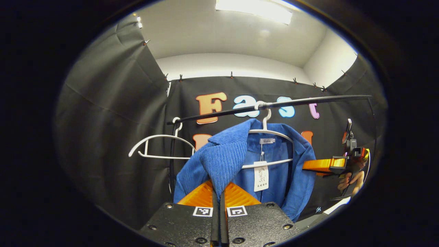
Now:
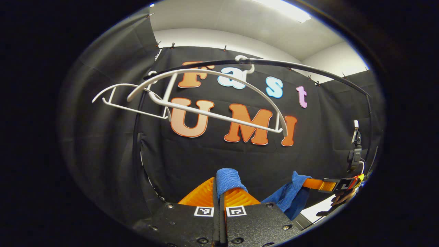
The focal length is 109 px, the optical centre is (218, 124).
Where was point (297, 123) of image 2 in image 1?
[314, 135]
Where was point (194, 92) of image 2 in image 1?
[213, 127]
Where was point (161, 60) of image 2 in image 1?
[174, 95]
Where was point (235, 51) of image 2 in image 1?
[242, 77]
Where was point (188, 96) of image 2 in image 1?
[208, 131]
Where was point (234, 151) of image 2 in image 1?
hidden
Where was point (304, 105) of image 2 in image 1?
[317, 115]
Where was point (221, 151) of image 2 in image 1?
hidden
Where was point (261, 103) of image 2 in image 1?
hidden
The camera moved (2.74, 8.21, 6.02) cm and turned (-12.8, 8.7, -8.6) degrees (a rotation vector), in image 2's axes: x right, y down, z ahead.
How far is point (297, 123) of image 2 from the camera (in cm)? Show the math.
In image 1: (314, 135)
Lens distortion: too large to triangulate
Depth ≈ 85.4 cm
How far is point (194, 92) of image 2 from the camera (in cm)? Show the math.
In image 1: (213, 127)
Lens distortion: too large to triangulate
Depth ≈ 79.6 cm
